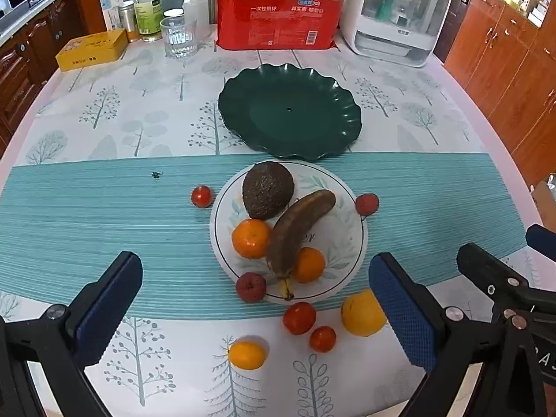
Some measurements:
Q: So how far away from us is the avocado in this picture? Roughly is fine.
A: About 31 centimetres
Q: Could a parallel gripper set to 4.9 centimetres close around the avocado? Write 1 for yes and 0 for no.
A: 0
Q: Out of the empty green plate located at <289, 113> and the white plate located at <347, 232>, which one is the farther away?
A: The empty green plate
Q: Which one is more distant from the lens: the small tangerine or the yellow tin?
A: The yellow tin
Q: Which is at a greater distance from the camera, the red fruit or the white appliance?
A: The white appliance
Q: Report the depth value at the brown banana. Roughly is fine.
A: About 28 centimetres
